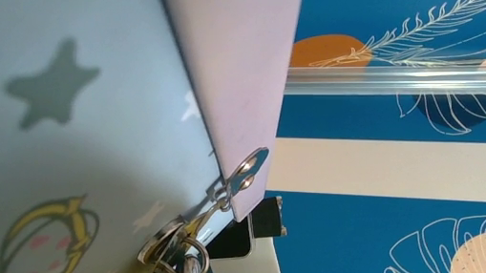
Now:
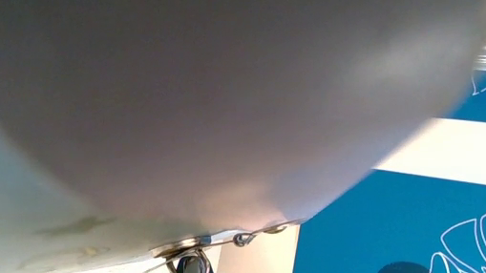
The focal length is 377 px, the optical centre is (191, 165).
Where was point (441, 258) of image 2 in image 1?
[392, 272]
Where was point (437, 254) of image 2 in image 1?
[388, 269]
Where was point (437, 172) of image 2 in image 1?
[379, 191]
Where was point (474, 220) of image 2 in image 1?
[416, 233]
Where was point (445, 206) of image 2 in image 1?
[390, 222]
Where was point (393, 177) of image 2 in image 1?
[340, 199]
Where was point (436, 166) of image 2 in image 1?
[378, 185]
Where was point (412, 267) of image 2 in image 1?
out of view
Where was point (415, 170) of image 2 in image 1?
[359, 191]
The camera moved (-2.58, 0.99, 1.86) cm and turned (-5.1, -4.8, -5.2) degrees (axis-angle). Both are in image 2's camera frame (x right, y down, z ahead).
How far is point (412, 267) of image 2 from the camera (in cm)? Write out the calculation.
Same point in image 1: out of view, so can't triangulate
Depth by eye ≈ 62.2 cm
